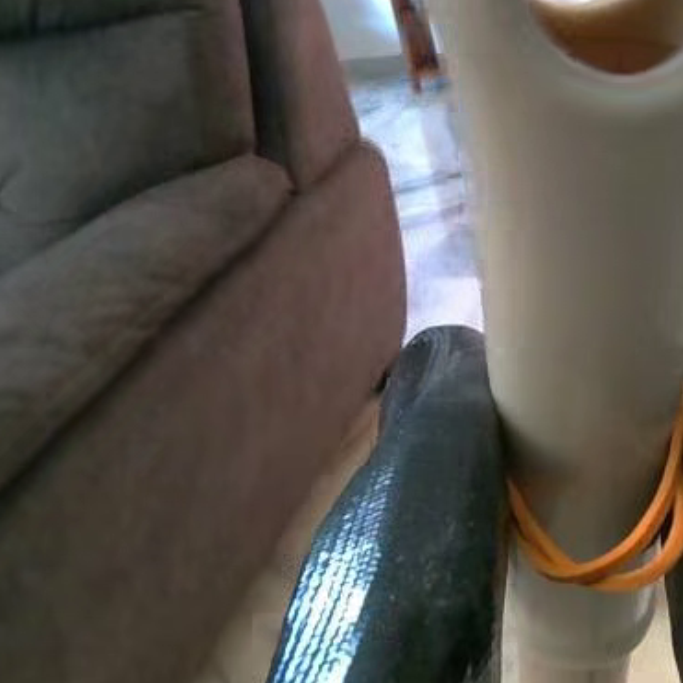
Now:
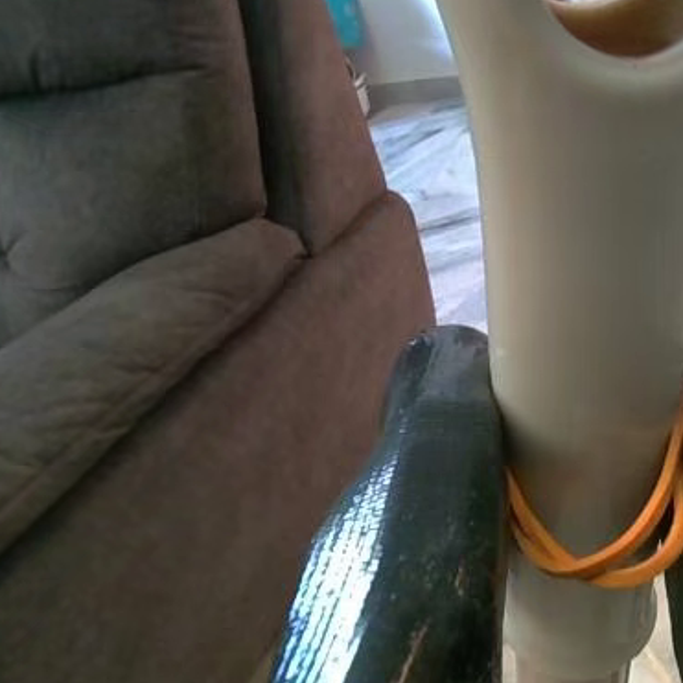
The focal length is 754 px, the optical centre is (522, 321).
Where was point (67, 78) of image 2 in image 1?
[67, 17]
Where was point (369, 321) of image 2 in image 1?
[351, 255]
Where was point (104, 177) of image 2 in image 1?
[106, 112]
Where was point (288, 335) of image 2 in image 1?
[284, 261]
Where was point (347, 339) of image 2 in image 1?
[333, 270]
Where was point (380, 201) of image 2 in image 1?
[355, 147]
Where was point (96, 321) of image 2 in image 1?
[111, 241]
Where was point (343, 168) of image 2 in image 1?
[326, 112]
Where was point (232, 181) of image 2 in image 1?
[229, 118]
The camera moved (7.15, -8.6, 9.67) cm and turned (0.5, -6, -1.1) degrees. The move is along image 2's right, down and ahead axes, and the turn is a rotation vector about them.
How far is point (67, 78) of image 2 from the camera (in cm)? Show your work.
In image 1: (67, 17)
Lens distortion: small
Without the rotation = (67, 17) rotated by (-0.5, 6, 1.1) degrees = (175, 33)
Parallax in x = 175 - 67 = 108 px
Pixels from centre = 175 - 522 = -347 px
Depth = (focal length * move right - pixels from centre * move ahead) / parallax = (754 * 7.15 - (-347) * 9.67) / 108 = (5391.1 - (-3355.49)) / 108 = 8746.59 / 108 = 81.0 cm
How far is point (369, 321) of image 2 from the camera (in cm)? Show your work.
In image 1: (351, 255)
Lens distortion: small
Without the rotation = (351, 255) rotated by (-0.5, 6, 1.1) degrees = (434, 260)
Parallax in x = 434 - 369 = 65 px
Pixels from centre = 434 - 522 = -88 px
Depth = (focal length * move right - pixels from centre * move ahead) / parallax = (754 * 7.15 - (-88) * 9.67) / 65 = (5391.1 - (-850.96)) / 65 = 6242.06 / 65 = 96.0 cm
